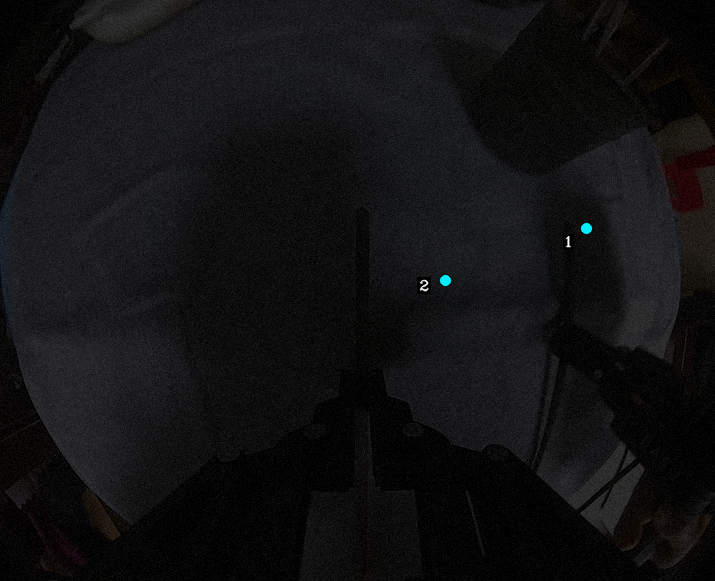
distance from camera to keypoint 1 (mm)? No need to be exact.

Roughly 144 millimeters.

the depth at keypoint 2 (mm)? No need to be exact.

Roughly 133 millimeters.

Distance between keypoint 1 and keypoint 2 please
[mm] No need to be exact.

Roughly 134 millimeters.

